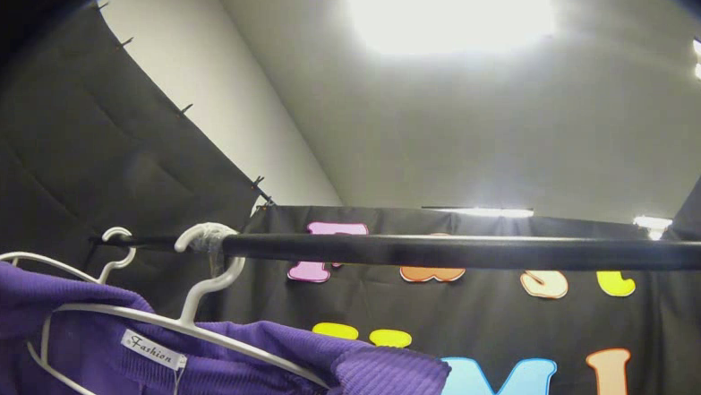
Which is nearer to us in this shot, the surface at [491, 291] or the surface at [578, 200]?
the surface at [491, 291]
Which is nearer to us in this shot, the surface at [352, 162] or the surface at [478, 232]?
the surface at [478, 232]
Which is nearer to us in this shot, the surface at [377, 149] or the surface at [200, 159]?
the surface at [200, 159]
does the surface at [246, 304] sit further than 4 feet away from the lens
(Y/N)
N
